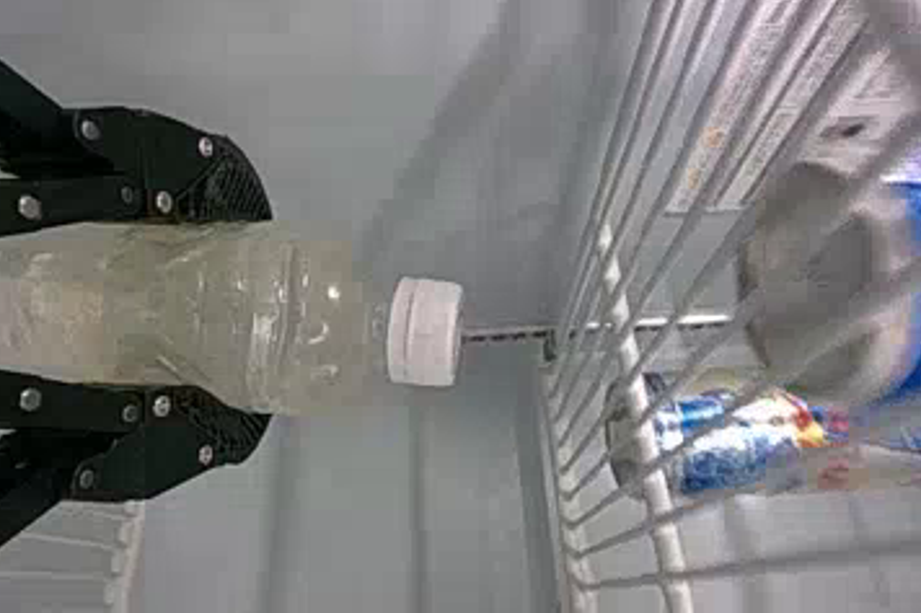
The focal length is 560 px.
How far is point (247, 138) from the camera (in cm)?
22.4
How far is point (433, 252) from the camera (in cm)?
30.6
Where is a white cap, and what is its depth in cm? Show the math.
Position in the image: (422, 322)
Endpoints: (388, 329), (458, 335)
Apparent size = sqrt((458 - 388)^2 + (335 - 329)^2) = 70 px
Physical size: about 1.8 cm
Distance = focal length * physical size / apparent size = 560 * 1.8 / 70 = 14.4 cm
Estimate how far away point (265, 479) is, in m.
0.392
